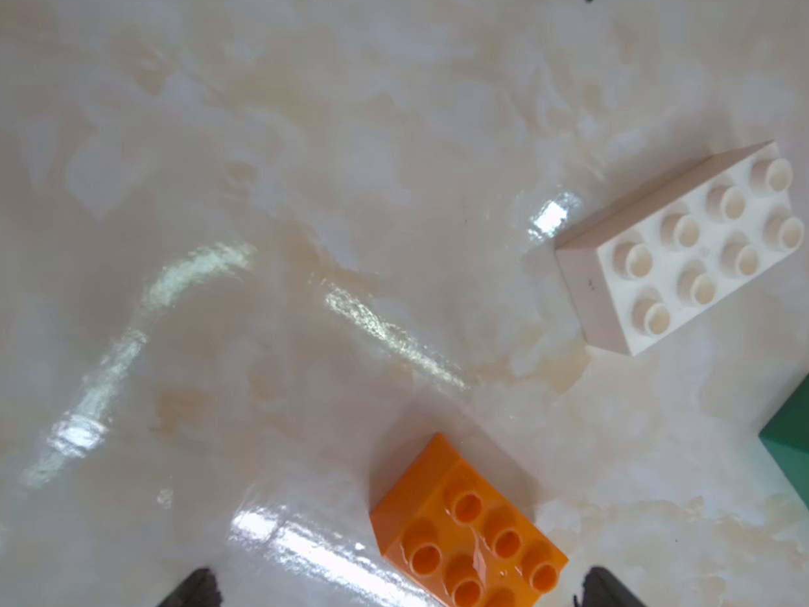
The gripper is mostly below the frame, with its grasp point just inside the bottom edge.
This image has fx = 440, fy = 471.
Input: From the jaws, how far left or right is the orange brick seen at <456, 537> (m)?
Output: Right 0.014 metres
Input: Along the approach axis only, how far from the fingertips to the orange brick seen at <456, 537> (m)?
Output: 0.021 metres
